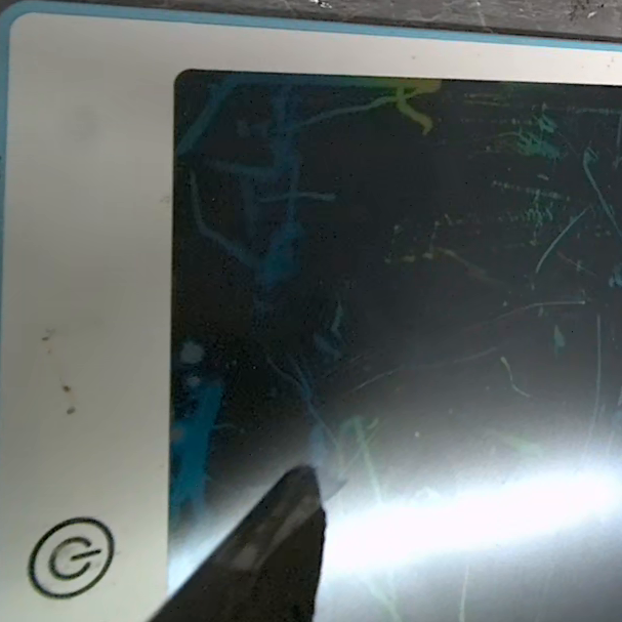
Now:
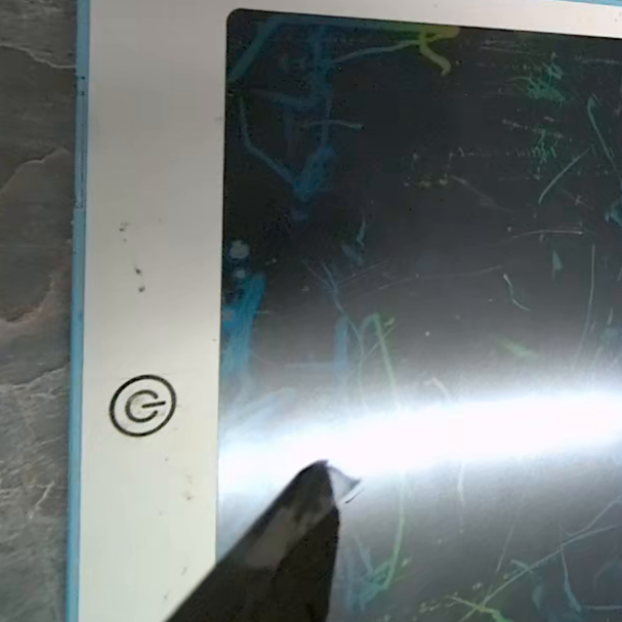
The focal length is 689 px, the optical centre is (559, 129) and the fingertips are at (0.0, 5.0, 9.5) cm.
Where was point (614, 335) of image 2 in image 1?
out of view
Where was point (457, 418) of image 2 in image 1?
[455, 533]
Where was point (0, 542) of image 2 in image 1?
out of view
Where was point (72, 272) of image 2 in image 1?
out of view
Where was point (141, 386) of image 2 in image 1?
[70, 533]
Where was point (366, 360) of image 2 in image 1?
[346, 473]
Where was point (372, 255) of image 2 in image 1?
[350, 346]
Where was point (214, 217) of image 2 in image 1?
[161, 315]
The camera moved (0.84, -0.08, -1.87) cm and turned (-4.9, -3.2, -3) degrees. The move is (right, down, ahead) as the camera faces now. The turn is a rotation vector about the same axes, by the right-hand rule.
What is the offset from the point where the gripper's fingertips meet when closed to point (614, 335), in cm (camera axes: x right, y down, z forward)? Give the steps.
Same point in image 1: out of view, so can't triangulate
Estimated depth ≈ 20.8 cm
Right of the camera ≈ 1.7 cm
Down from the camera ≈ 5.8 cm
Offset = (right, down, depth) − fingertips = (1.7, 5.8, 20.8) − (0.0, 5.0, 9.5) = (1.7, 0.8, 11.3) cm
Between the fingers? no
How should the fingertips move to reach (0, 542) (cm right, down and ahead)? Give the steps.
Same point in image 1: out of view, so can't triangulate
Estimated depth ≈ 14.8 cm
Right of the camera ≈ -12.0 cm
Down from the camera ≈ 8.4 cm
Offset = (right, down, depth) − fingertips = (-12.0, 8.4, 14.8) − (0.0, 5.0, 9.5) = (-12.0, 3.4, 5.3) cm
Between the fingers? no
